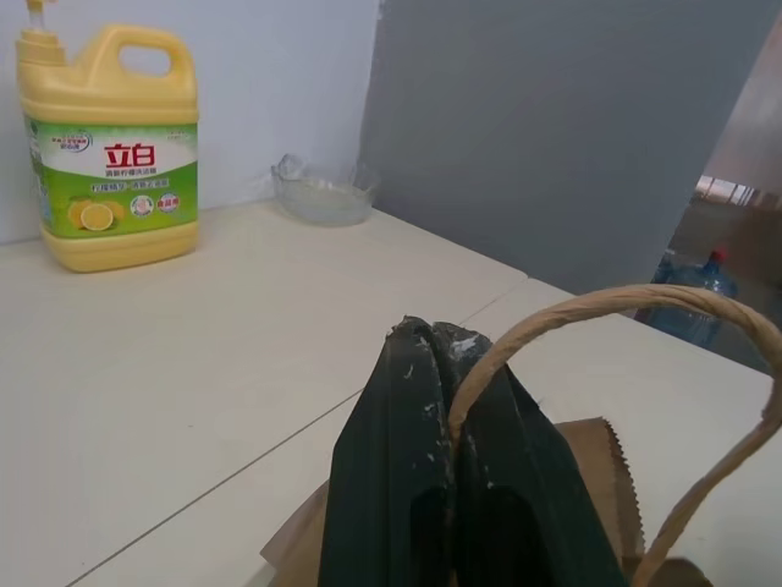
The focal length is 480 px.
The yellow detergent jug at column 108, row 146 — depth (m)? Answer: Around 0.423 m.
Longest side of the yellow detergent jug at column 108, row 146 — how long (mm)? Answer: close to 217 mm
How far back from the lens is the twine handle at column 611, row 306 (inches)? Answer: Around 2.6 in.
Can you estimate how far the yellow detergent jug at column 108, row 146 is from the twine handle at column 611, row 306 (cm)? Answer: approx 47.3 cm
